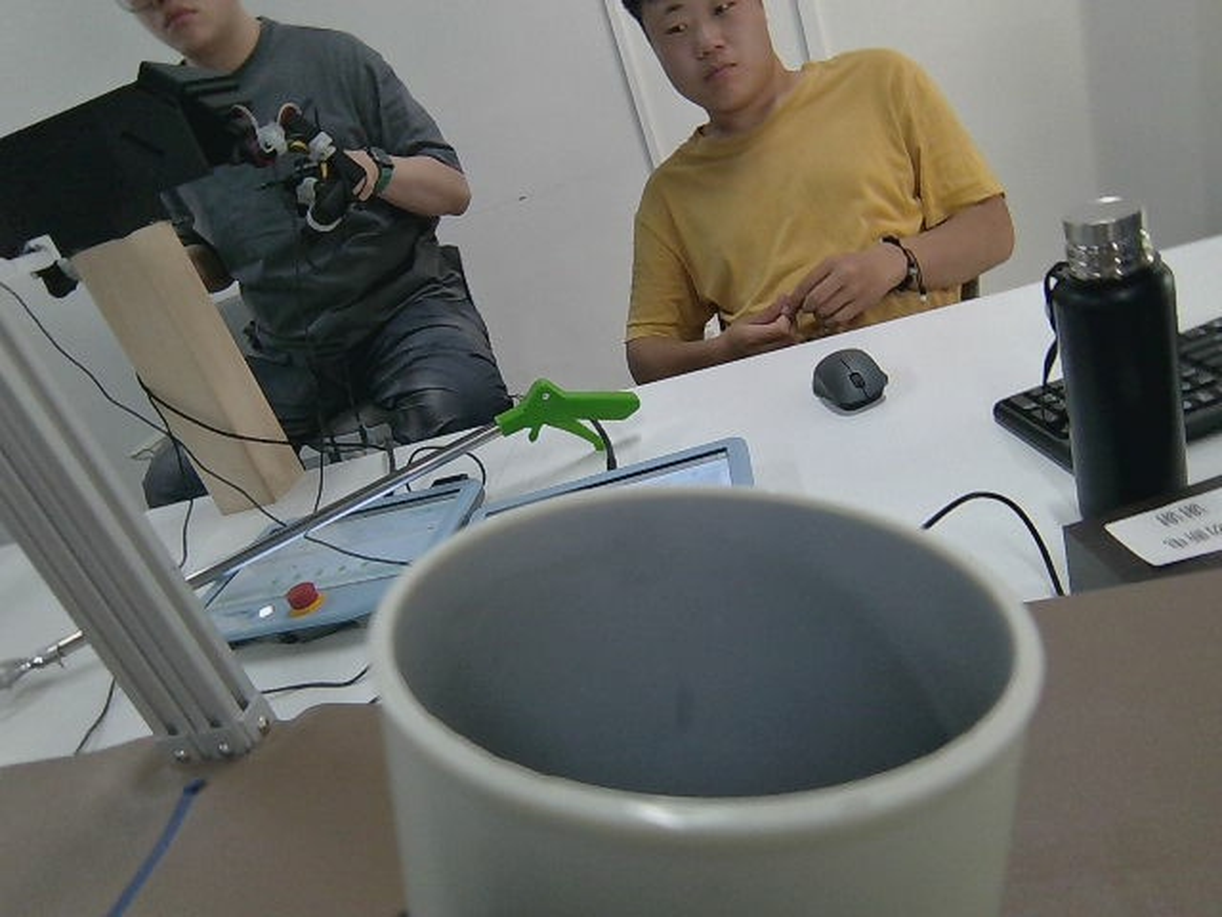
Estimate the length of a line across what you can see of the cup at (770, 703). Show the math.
Actual size ≈ 8.2 cm
Edges: (382, 703), (1035, 703)
Apparent size = 1035 - 382 = 653 px
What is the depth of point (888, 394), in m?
0.937
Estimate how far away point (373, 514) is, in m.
1.005
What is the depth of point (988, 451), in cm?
78.3
